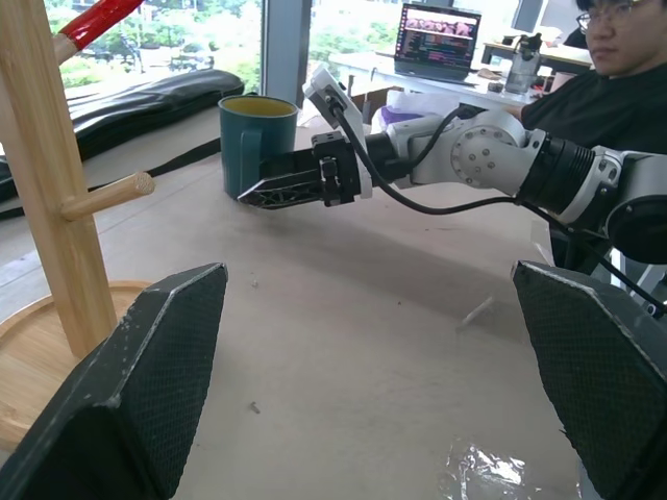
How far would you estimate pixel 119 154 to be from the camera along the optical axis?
488 millimetres

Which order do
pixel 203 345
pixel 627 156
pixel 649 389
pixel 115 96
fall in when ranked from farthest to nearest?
pixel 115 96 > pixel 627 156 > pixel 203 345 > pixel 649 389

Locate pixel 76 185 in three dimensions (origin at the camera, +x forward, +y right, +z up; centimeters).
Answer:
(18.1, -11.5, 2.9)

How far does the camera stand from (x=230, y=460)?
0.201 meters

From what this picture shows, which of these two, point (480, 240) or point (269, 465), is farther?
point (480, 240)

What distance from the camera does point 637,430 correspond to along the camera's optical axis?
6.2 cm

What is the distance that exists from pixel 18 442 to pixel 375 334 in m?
0.206

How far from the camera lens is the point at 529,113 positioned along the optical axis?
41.27 inches

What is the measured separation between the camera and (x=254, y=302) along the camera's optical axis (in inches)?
12.01

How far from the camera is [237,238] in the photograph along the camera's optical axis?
0.376 m

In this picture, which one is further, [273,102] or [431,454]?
[273,102]

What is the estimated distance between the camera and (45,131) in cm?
16.3

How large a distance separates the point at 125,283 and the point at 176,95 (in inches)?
15.68

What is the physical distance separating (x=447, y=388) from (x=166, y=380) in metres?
0.221

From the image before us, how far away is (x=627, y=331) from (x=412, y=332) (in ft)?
0.773

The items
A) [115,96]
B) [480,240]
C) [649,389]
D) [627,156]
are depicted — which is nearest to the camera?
[649,389]

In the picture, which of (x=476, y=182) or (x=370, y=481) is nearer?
(x=370, y=481)

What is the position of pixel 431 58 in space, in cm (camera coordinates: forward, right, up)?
(130.3, 30.5, 61.1)

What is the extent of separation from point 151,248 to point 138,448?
317mm

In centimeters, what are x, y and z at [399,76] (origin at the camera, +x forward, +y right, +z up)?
(123.3, 19.1, 52.3)

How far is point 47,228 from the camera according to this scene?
0.602 ft

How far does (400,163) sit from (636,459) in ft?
0.980

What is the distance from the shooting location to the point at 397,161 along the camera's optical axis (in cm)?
34.2
